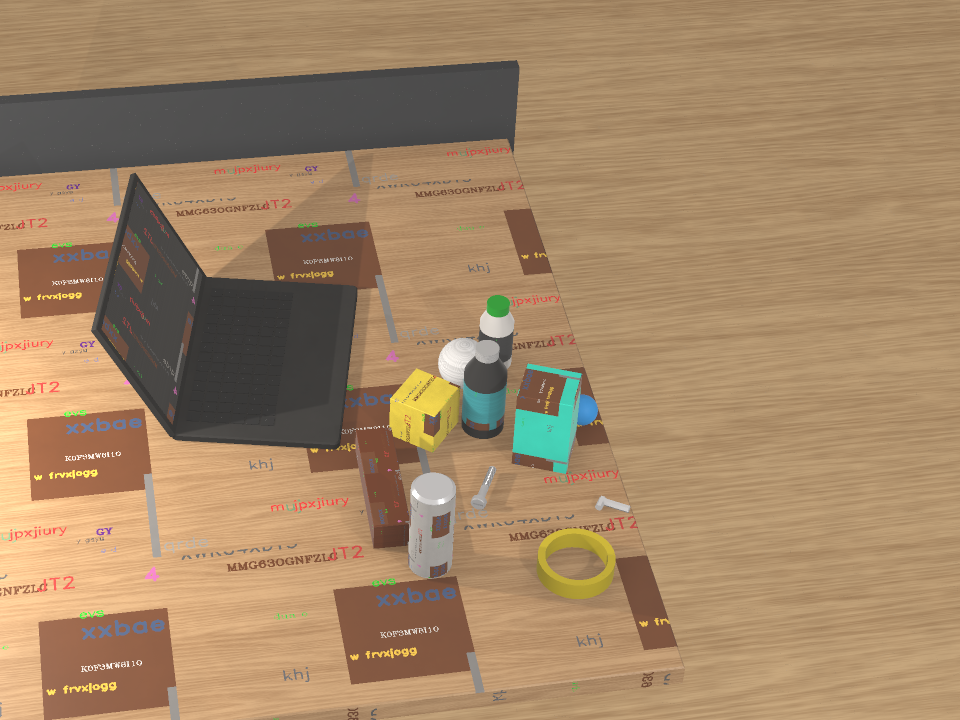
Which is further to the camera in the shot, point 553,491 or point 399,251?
point 399,251

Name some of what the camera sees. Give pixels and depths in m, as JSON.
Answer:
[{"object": "can", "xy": [431, 525], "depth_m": 2.578}]

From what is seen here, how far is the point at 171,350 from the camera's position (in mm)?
2852

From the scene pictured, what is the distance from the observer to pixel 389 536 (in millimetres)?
2665

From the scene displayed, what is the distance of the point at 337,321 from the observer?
2967mm

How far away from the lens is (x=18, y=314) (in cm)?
296.5

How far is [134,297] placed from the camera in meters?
2.797

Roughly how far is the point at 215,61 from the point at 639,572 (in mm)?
2245

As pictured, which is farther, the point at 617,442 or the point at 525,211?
the point at 617,442

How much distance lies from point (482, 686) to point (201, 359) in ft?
2.113

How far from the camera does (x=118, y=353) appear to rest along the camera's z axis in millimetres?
2711

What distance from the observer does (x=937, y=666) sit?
11.337 ft

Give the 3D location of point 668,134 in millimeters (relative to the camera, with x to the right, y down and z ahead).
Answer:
(383, -458, 4478)

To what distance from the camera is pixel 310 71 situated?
458.4cm

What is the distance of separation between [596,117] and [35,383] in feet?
6.268

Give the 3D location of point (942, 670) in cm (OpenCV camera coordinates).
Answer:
(72.4, 48.6, 345.0)

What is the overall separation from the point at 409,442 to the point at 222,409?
24.4 centimetres

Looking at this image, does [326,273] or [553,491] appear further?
[326,273]
